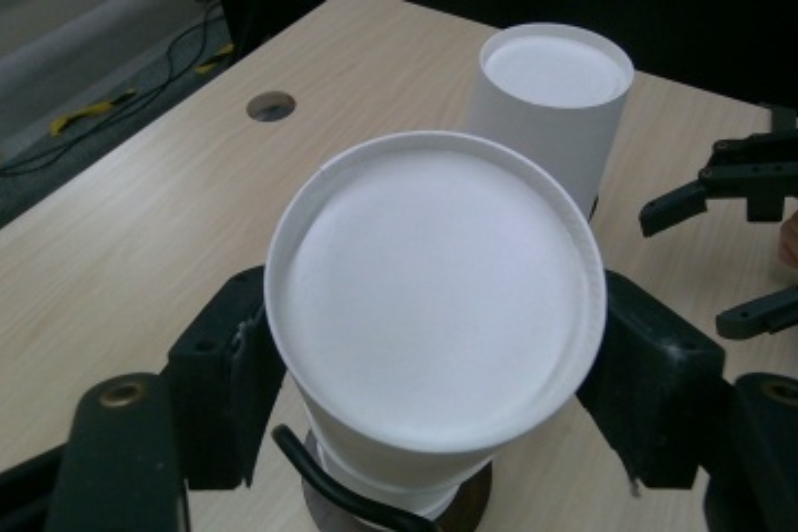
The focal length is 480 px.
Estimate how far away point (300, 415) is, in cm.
29.8
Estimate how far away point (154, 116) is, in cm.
147.1
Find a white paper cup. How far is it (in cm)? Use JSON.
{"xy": [555, 78], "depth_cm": 16.6}
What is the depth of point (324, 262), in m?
0.080
